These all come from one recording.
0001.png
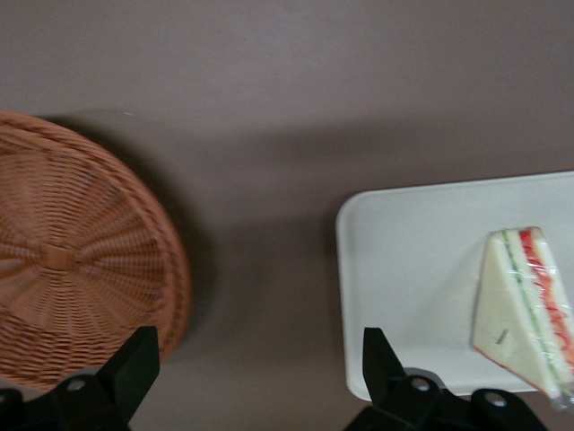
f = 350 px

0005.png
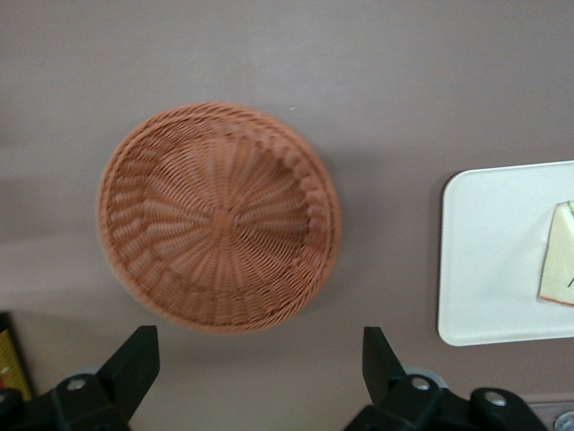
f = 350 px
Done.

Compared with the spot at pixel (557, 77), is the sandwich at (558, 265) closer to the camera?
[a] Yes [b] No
[b]
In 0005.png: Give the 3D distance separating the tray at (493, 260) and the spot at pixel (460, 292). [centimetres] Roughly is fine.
6 centimetres.
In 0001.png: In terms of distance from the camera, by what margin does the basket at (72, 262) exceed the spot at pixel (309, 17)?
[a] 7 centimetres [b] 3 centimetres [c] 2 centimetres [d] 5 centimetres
[a]
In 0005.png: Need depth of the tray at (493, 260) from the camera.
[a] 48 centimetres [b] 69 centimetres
[a]
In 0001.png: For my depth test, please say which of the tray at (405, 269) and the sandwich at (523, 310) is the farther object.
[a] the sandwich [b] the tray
[b]
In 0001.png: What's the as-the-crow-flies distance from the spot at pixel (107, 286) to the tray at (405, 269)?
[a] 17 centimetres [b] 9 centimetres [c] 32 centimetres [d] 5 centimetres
[c]
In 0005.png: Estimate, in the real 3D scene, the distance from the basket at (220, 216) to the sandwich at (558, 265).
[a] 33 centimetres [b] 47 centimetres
[b]
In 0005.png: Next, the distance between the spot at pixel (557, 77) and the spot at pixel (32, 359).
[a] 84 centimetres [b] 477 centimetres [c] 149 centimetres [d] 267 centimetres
[a]
